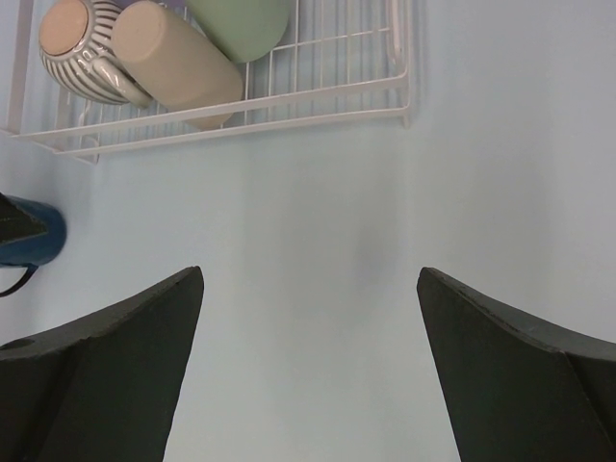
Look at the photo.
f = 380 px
### Treating the image as a 2D array with row 0 at the bottom, is the tan cup seen at <171, 60> in a lower-numbered row than the dark navy mug?
no

### Sorting the dark navy mug and the pale green cup seen at <244, 28> by pixel x in descending order, which comes first, the pale green cup seen at <244, 28> or the dark navy mug?
the pale green cup

### Say the tan cup seen at <171, 60> is blown rightward. Does it drift toward the edge or the middle of the image?
the middle

### If you widened the canvas to add room next to the dark navy mug on the side away from the tan cup seen at <171, 60>, which edge would you extend, left or right?
left

### Suppose a hand presses on the camera-view right side of the pale green cup seen at <244, 28> and shoves it sideways; will the pale green cup seen at <244, 28> go away from the gripper or toward the gripper?
away from the gripper

